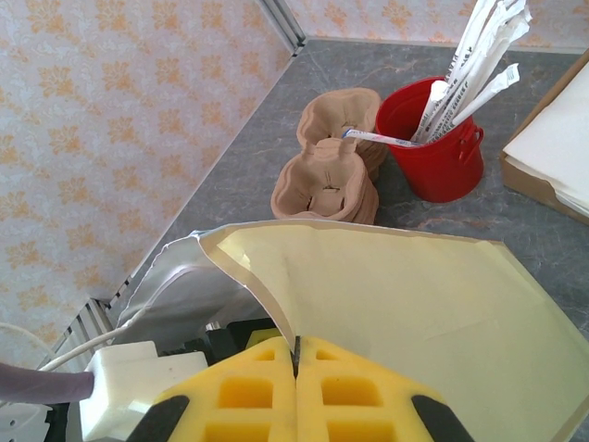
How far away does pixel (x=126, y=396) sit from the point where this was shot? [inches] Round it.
3 inches or so.
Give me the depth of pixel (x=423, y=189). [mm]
Looks like 430 millimeters.
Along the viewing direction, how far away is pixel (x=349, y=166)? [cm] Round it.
I'd say 42 centimeters.
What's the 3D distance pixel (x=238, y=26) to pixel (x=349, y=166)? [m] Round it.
About 0.51 meters.
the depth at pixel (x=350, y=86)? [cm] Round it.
It's roughly 63 centimeters from the lens.
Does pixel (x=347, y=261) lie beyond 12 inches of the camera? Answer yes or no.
No
